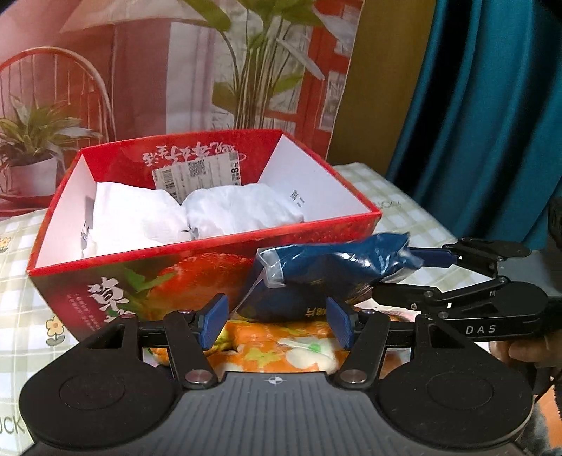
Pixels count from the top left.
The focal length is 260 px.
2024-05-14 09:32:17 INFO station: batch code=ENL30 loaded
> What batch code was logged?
The logged batch code is ENL30.
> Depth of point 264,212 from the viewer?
around 12.3 in
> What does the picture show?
A black gripper reaches toward a shiny dark blue packet beside an open red box holding white bags, on a table with a patterned cloth.
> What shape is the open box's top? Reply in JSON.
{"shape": "rectangular"}
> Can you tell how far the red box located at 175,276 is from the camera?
around 6.9 in
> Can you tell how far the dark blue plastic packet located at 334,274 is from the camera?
around 6.0 in
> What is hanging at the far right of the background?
It is a blue-teal curtain.
